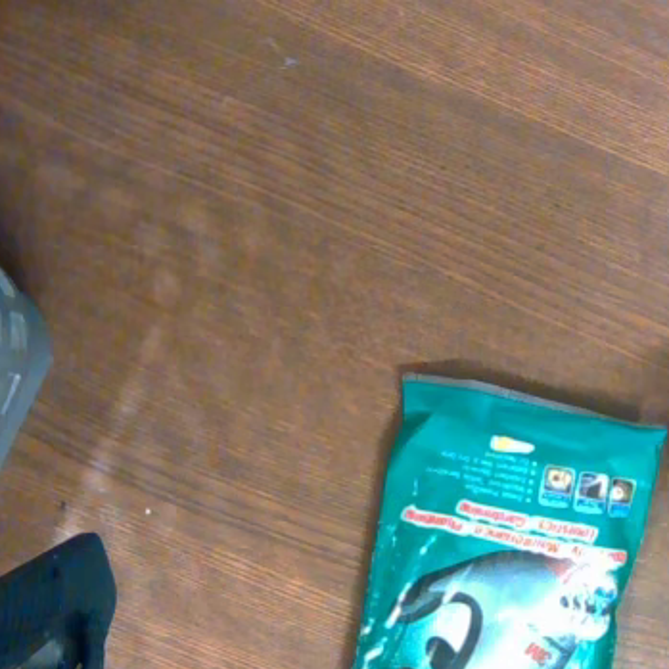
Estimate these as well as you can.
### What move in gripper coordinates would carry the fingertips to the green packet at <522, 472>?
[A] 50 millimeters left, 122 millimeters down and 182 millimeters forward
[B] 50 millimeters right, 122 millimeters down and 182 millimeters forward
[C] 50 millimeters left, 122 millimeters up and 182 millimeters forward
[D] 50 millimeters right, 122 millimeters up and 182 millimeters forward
[B] 50 millimeters right, 122 millimeters down and 182 millimeters forward

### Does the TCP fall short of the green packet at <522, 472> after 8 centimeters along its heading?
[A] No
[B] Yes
[B] Yes

